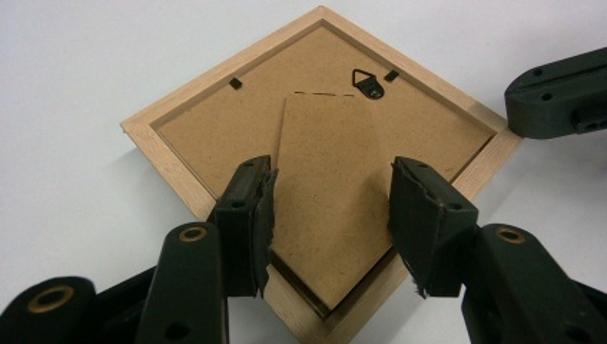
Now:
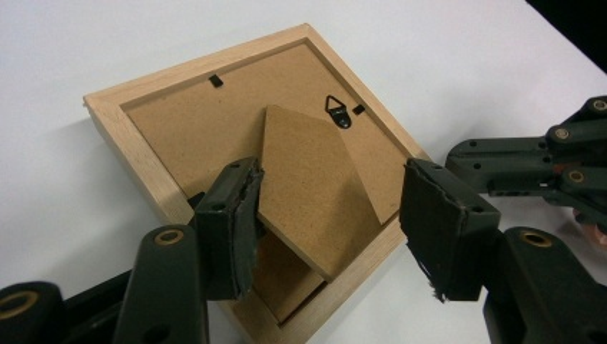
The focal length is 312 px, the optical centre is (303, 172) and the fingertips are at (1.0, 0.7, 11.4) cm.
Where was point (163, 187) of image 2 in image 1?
[192, 190]
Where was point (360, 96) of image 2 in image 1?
[390, 62]
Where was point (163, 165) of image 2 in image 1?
[191, 170]
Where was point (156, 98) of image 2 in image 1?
[182, 111]
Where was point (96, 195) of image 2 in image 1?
[149, 212]
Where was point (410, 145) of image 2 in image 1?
[459, 99]
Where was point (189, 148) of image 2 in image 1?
[215, 150]
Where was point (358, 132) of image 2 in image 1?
[394, 99]
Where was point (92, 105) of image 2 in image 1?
[127, 129]
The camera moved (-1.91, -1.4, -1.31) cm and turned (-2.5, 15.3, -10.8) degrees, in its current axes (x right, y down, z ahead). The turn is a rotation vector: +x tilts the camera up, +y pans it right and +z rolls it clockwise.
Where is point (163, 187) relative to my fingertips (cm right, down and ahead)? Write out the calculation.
In image 1: (192, 190)
Lens distortion: small
Without the rotation = (192, 190) rotated by (2.5, -15.3, 10.8) degrees = (86, 145)
Parallax in x = 86 - 163 = -77 px
Pixels from centre = 86 - 303 = -217 px
Depth = (focal length × move right - pixels from centre × move ahead) / parallax = (312 × (-1.91) - (-217) × (-1.31)) / (-77) = (-595.92 - 284.27) / (-77) = -880.19 / (-77) = 11.4 cm
Right of the camera = (x - centre x) × depth / focal length = (163 - 303) × 11.4 / 312 = -5.1 cm
Down from the camera = (y - centre y) × depth / focal length = (187 - 172) × 11.4 / 312 = 0.5 cm
From the fingertips = (right, down, depth) - fingertips = (-5.1, 0.5, 11.4) - (1.0, 0.7, 11.4) = (-6.1, -0.2, 0.0) cm
Between the fingers? no
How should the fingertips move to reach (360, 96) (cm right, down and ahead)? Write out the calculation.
In image 1: (390, 62)
Lens distortion: small
Without the rotation = (390, 62) rotated by (2.5, -15.3, 10.8) degrees = (325, 62)
Parallax in x = 325 - 360 = -35 px
Pixels from centre = 325 - 303 = 22 px
Depth = (focal length × move right - pixels from centre × move ahead) / parallax = (312 × (-1.91) - 22 × (-1.31)) / (-35) = (-595.92 - (-28.82)) / (-35) = -567.1 / (-35) = 16.2 cm
Right of the camera = (x - centre x) × depth / focal length = (360 - 303) × 16.2 / 312 = 3.0 cm
Down from the camera = (y - centre y) × depth / focal length = (96 - 172) × 16.2 / 312 = -3.9 cm
From the fingertips = (right, down, depth) - fingertips = (3.0, -3.9, 16.2) - (1.0, 0.7, 11.4) = (2.0, -4.6, 4.8) cm
Between the fingers? no
